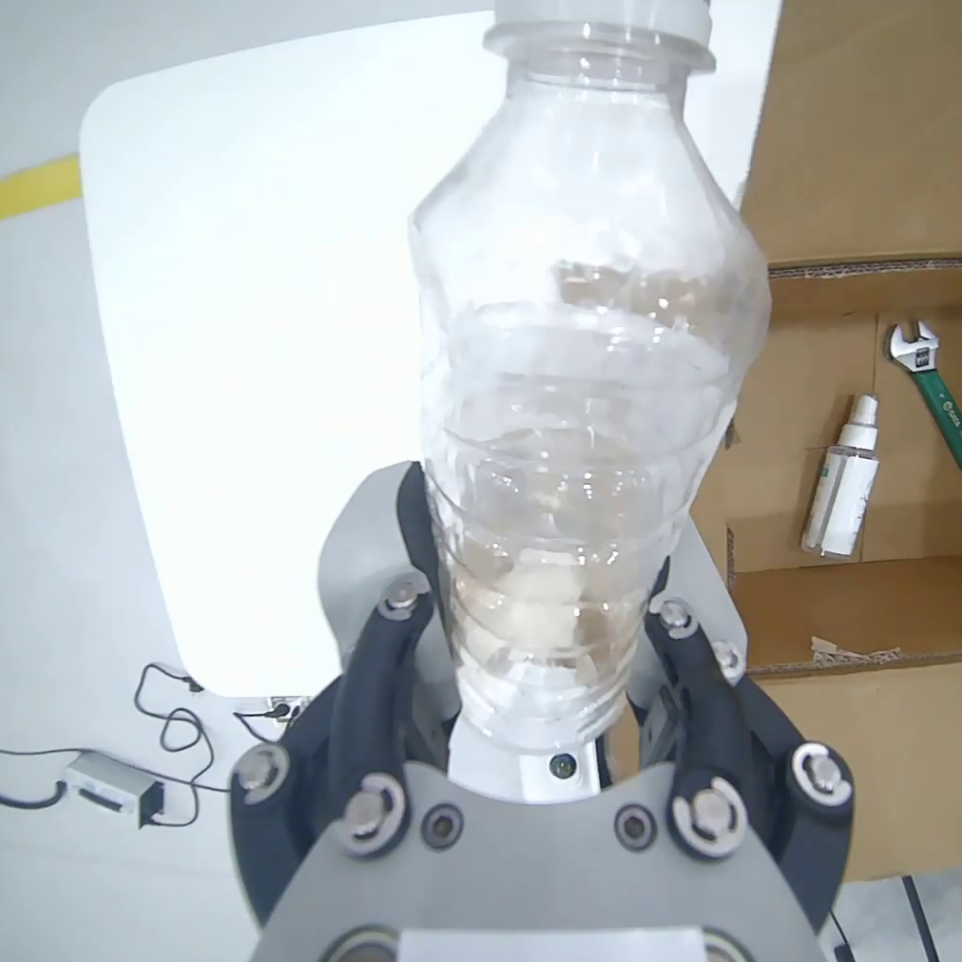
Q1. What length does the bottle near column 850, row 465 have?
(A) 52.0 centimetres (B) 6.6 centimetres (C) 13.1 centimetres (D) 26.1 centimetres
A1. C

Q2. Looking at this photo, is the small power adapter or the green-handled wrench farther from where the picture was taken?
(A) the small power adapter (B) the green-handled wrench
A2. A

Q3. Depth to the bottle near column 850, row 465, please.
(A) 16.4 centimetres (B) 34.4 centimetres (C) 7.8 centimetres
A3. B

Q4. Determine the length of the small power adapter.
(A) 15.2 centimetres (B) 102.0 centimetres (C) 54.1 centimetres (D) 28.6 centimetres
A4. D

